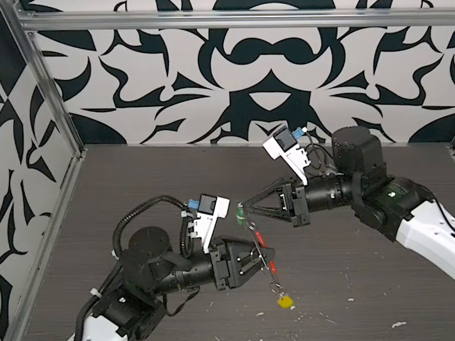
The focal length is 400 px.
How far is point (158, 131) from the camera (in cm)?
123.9
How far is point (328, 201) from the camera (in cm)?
61.8
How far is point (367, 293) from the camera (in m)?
0.94
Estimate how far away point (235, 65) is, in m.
1.07
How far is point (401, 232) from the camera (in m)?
0.55
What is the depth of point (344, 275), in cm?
96.0
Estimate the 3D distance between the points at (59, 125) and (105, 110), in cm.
14.7
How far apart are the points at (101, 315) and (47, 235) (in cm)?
64.4
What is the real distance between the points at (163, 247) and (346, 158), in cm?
28.7
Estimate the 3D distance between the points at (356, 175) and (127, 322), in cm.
37.9
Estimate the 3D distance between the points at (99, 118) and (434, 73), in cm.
95.5
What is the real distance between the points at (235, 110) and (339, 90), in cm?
30.4
